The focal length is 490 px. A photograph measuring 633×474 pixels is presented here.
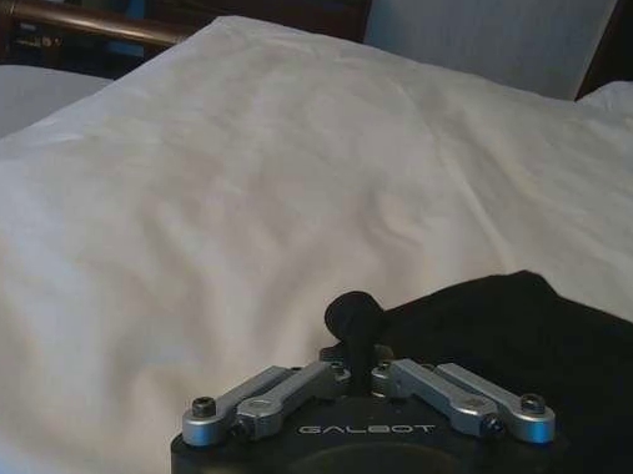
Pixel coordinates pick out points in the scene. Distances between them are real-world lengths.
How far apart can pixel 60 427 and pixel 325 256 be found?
0.551 ft

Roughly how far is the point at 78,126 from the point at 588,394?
439 mm

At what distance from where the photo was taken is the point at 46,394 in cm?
18.1

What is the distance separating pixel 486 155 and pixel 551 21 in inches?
120.69

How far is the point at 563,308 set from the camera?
27.4 centimetres

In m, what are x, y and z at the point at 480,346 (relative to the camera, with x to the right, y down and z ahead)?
(0.081, 0.054, 0.243)

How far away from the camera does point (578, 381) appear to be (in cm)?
23.2

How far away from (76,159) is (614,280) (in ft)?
1.308

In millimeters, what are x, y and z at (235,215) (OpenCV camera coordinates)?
(-52, -14, 319)

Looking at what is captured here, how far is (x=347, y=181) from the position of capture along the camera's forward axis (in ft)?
1.379

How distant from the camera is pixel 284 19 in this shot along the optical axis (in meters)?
2.574

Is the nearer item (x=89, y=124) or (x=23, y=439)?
(x=23, y=439)

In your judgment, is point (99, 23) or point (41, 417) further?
point (99, 23)

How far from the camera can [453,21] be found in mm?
3051

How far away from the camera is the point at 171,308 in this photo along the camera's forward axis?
0.771ft

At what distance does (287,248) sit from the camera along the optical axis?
0.976ft

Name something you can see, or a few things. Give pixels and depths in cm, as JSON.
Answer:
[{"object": "T-shirt", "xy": [573, 373], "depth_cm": 23.6}]

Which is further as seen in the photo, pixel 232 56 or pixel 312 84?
pixel 232 56
